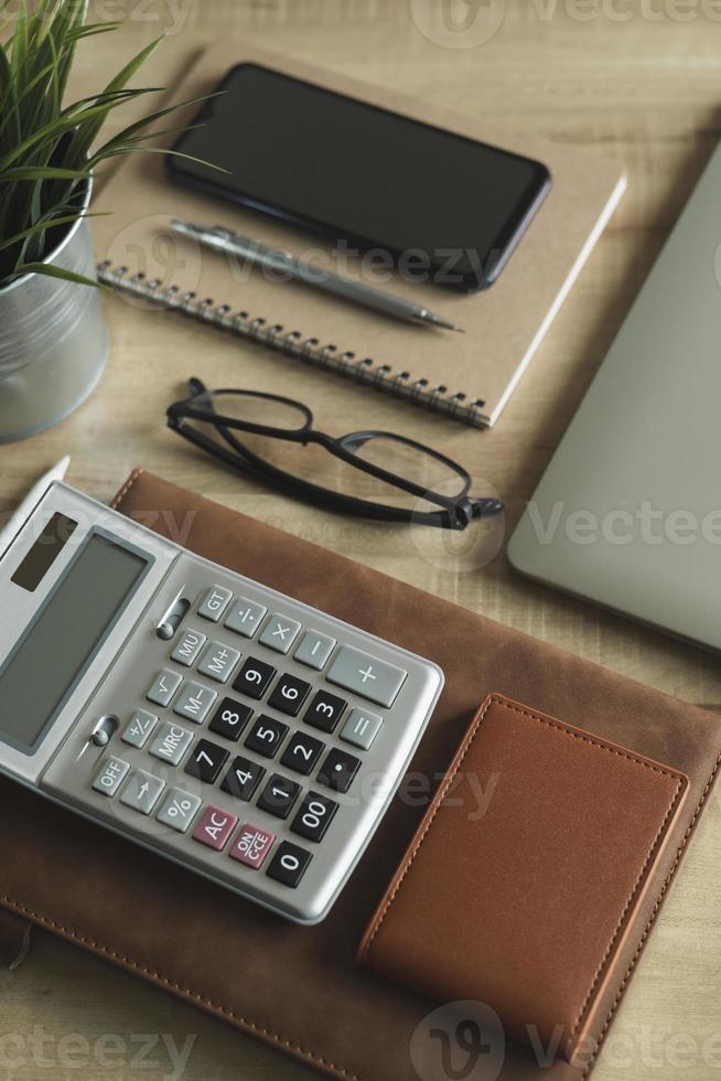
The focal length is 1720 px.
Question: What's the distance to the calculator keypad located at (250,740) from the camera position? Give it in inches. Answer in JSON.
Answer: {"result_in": 22.9}

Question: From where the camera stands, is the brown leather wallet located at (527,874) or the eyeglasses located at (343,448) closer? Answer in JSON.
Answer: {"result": "brown leather wallet"}

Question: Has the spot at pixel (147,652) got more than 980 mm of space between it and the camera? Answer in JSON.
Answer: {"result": false}

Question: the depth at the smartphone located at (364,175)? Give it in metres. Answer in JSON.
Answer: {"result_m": 0.699}

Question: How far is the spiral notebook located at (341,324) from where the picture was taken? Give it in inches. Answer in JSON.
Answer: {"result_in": 27.0}

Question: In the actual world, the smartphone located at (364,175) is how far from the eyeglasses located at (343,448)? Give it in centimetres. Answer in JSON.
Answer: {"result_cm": 12.0}

